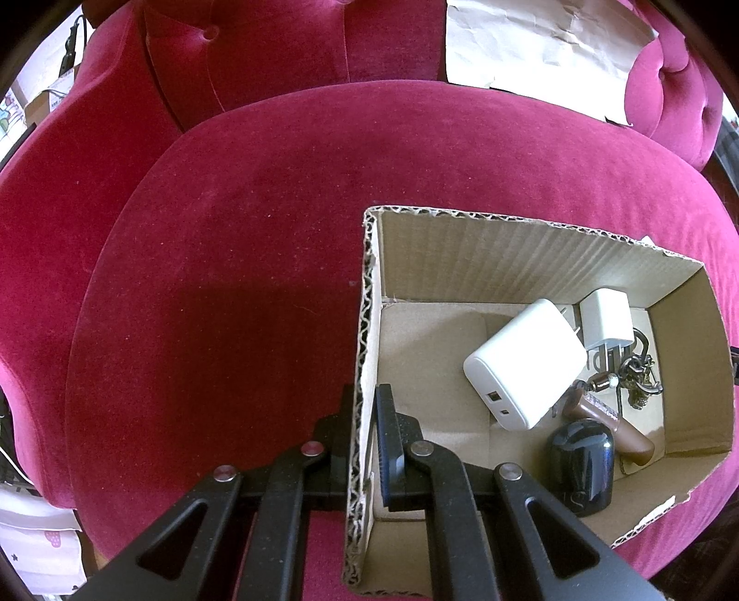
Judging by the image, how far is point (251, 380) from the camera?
0.453 feet

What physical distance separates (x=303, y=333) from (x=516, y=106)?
1.071 feet

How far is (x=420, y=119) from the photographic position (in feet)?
0.692

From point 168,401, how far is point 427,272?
163mm

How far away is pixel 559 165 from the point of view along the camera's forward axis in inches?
7.11

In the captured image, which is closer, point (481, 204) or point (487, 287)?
point (487, 287)

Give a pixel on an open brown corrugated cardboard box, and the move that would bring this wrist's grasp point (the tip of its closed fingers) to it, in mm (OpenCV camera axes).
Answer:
[530,244], offset (65, -63, -36)

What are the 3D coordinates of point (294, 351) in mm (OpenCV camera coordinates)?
(-37, 17, 142)

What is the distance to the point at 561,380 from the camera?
102 mm

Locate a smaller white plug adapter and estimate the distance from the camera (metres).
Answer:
[605, 323], 0.111 metres

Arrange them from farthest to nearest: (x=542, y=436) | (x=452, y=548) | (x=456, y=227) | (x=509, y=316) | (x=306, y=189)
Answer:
1. (x=306, y=189)
2. (x=509, y=316)
3. (x=542, y=436)
4. (x=456, y=227)
5. (x=452, y=548)

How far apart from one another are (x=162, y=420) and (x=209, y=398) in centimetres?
4.1

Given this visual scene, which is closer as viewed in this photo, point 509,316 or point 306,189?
point 509,316

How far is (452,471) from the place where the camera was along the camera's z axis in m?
0.069

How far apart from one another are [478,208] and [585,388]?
12.9 cm

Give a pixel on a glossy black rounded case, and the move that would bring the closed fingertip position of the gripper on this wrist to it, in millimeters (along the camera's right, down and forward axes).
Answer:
[582, 467], offset (92, 29, -49)

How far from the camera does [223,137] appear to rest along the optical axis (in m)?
0.238

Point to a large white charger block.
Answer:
(524, 363)

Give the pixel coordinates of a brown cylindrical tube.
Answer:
(614,423)

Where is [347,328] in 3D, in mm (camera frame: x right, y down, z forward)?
(-10, 5, 145)

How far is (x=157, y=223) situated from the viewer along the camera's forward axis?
19.5cm

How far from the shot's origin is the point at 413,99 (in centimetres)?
22.8
